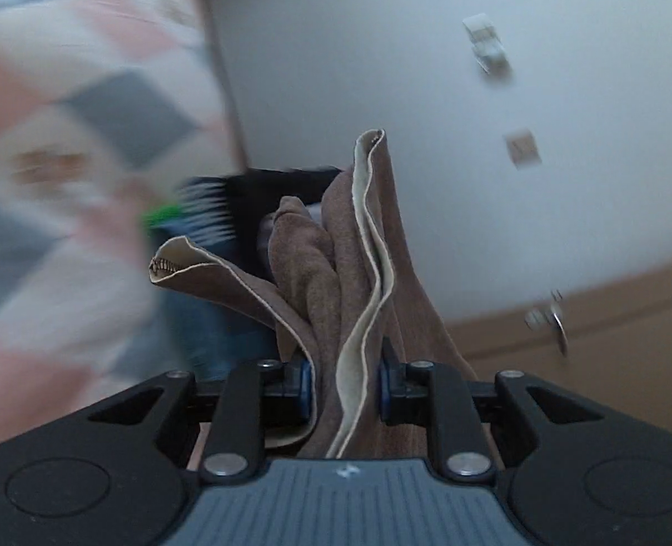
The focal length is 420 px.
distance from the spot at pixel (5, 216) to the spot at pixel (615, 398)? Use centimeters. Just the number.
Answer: 154.0
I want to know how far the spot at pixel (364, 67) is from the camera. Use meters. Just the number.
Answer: 1.289
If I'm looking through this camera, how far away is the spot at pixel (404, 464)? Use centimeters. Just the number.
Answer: 6.4
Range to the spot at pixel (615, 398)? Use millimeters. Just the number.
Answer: 1109
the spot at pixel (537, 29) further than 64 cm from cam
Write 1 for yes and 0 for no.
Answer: 1
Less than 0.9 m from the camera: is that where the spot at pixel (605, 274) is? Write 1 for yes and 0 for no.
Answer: 0
